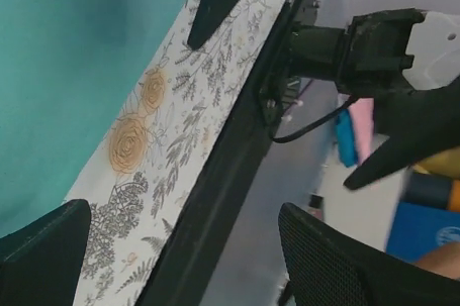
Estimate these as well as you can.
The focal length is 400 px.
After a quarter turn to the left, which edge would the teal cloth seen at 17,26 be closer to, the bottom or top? Bottom.
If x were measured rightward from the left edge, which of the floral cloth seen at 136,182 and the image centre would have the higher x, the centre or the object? The centre.
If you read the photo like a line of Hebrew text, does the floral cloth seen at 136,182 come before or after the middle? After.
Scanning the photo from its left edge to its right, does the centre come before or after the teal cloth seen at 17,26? After.
